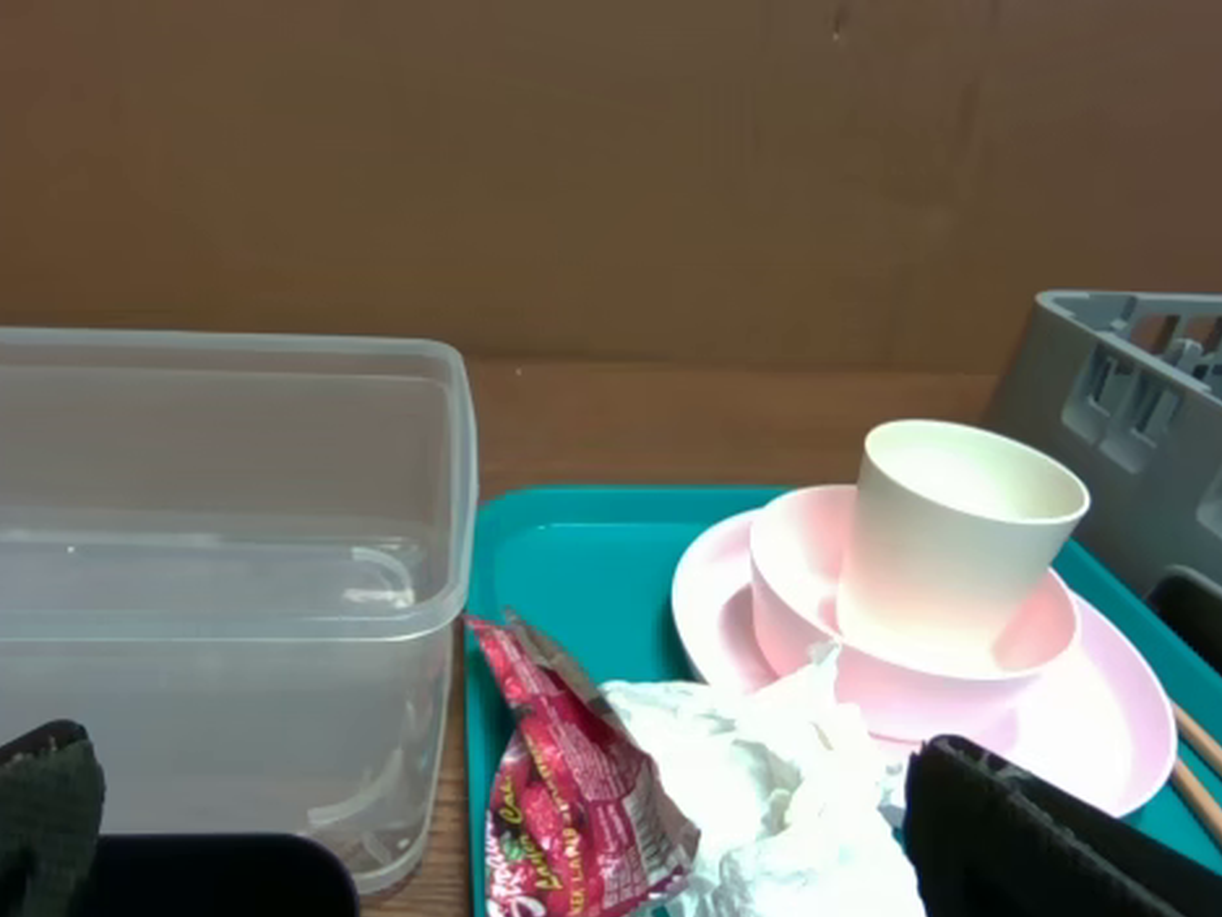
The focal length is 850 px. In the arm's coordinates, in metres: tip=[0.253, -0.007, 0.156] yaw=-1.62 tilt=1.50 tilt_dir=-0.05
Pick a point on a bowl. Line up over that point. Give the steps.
Bowl: pixel (926, 694)
Going straight down, the gripper lands: below the picture
Offset right in the picture ~ 0.147 m
Offset up in the picture ~ 0.142 m
Picture right, in the arm's axes = (cos(yaw), sin(yaw)) = (cos(-1.62), sin(-1.62)) = (-0.049, -0.999)
Picture up, in the arm's axes = (-sin(yaw), cos(yaw)) = (0.999, -0.049)
Move = offset right * picture right + offset up * picture up = 0.147 * (-0.049, -0.999) + 0.142 * (0.999, -0.049) = (0.135, -0.154) m
New position = tip + move = (0.253, -0.007) + (0.135, -0.154) = (0.388, -0.161) m
Length of the move = sqrt(0.135**2 + (-0.154)**2) = 0.205 m
Lined up to begin with (within 0.02 m)? 0.205 >= 0.02, so no
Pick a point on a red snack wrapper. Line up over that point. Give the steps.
Red snack wrapper: pixel (590, 847)
Going straight down, the gripper lands: below the picture
Offset right in the picture ~ 0.033 m
Offset up in the picture ~ 0.090 m
Picture right, in the arm's axes = (cos(yaw), sin(yaw)) = (cos(-1.62), sin(-1.62)) = (-0.049, -0.999)
Picture up, in the arm's axes = (-sin(yaw), cos(yaw)) = (0.999, -0.049)
Move = offset right * picture right + offset up * picture up = 0.033 * (-0.049, -0.999) + 0.090 * (0.999, -0.049) = (0.088, -0.037) m
New position = tip + move = (0.253, -0.007) + (0.088, -0.037) = (0.341, -0.044) m
Length of the move = sqrt(0.088**2 + (-0.037)**2) = 0.095 m
Lined up to begin with (within 0.02 m)? 0.095 >= 0.02, so no
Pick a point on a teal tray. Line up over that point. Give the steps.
Teal tray: pixel (577, 545)
Going straight down, the gripper lands: below the picture
Offset right in the picture ~ 0.042 m
Offset up in the picture ~ 0.276 m
Picture right, in the arm's axes = (cos(yaw), sin(yaw)) = (cos(-1.62), sin(-1.62)) = (-0.049, -0.999)
Picture up, in the arm's axes = (-sin(yaw), cos(yaw)) = (0.999, -0.049)
Move = offset right * picture right + offset up * picture up = 0.042 * (-0.049, -0.999) + 0.276 * (0.999, -0.049) = (0.274, -0.055) m
New position = tip + move = (0.253, -0.007) + (0.274, -0.055) = (0.527, -0.062) m
Length of the move = sqrt(0.274**2 + (-0.055)**2) = 0.279 m
Lined up to begin with (within 0.02 m)? 0.279 >= 0.02, so no
